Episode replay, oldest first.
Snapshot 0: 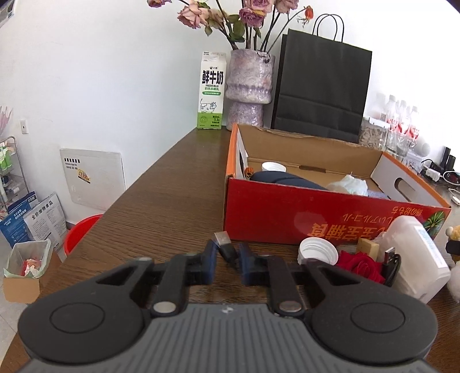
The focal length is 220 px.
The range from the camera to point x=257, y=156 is 16 inches.
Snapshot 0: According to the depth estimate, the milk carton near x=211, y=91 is 22 inches from the camera.
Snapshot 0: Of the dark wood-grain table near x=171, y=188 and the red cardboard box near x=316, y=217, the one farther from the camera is the dark wood-grain table.
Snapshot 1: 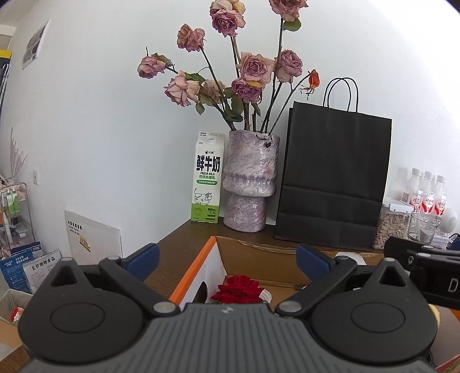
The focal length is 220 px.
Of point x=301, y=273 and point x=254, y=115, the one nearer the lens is point x=301, y=273.
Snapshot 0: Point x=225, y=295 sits 6 inches from the camera.
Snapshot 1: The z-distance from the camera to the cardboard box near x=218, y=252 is 12 inches.
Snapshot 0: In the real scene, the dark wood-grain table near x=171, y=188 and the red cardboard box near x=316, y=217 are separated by 8 inches, point to point.
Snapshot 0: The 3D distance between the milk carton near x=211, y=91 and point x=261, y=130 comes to 11 inches.
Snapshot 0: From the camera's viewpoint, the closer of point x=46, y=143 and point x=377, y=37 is point x=377, y=37.
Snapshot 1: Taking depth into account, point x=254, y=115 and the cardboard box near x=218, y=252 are 12 inches apart.
